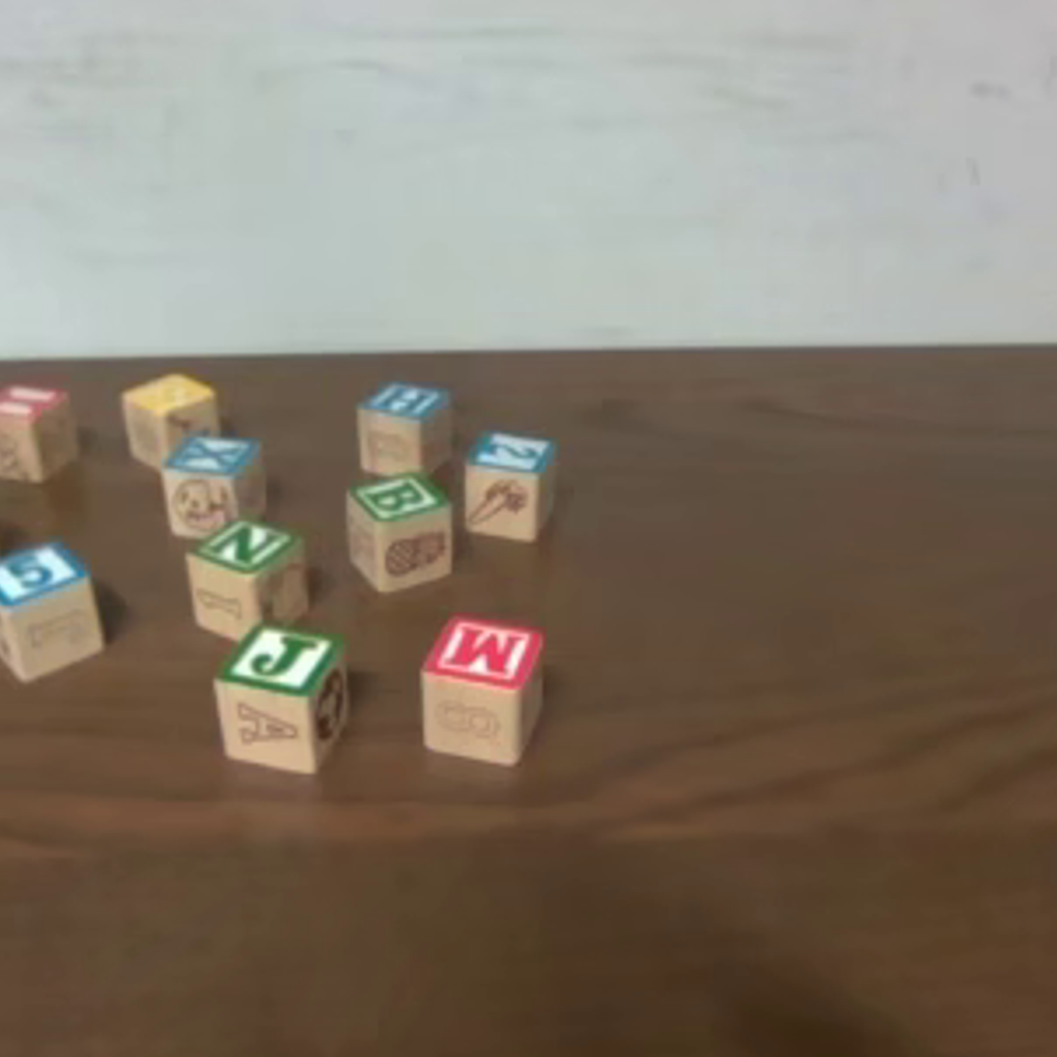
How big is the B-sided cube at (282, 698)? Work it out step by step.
Real size ≈ 4.1 cm
Opposite edges: (214, 685), (348, 712)
Size in the image = sqrt((348 - 214)^2 + (712 - 685)^2) = 137 px
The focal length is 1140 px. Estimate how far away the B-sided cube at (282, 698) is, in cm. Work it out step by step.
Depth = focal length * real size / size in the image = 1140 * 4.1 / 137 = 34.1 cm
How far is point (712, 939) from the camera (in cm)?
28.8
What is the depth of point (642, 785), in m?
0.335
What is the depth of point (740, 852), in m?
0.314
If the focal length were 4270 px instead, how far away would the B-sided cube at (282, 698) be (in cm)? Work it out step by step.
Depth = focal length * real size / size in the image = 4270 * 4.1 / 137 = 127.8 cm
